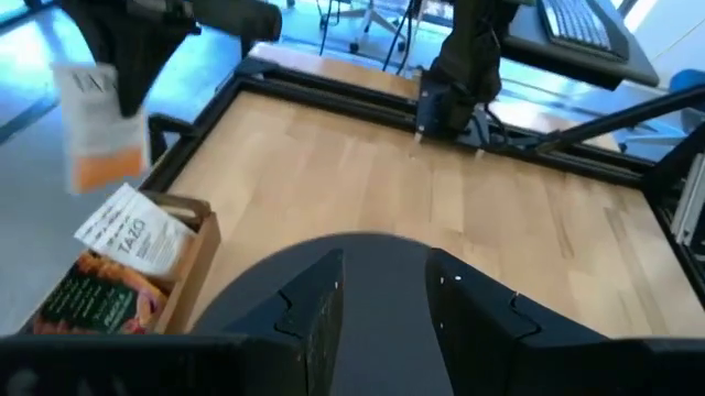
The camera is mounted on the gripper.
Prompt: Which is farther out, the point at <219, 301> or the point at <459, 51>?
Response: The point at <459, 51>.

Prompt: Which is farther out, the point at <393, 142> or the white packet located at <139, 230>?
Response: The point at <393, 142>.

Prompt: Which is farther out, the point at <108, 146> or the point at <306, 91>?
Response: The point at <306, 91>.

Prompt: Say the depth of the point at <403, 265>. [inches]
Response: 16.8 inches.

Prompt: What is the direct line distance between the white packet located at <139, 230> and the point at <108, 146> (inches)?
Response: 4.6 inches.

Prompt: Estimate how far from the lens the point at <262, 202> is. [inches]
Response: 17.9 inches.

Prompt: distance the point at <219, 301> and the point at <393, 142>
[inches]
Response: 14.0 inches.

